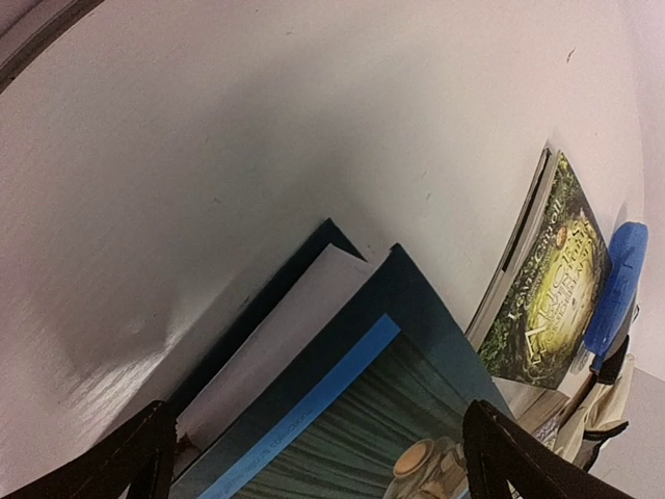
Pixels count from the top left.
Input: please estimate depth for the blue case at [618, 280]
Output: Close to 11.5 inches.
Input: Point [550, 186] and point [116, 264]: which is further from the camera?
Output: That's point [550, 186].
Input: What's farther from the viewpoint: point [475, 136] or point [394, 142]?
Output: Looks like point [475, 136].
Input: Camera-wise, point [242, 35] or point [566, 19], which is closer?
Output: Point [242, 35].
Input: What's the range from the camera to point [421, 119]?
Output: Depth: 5.6 inches.
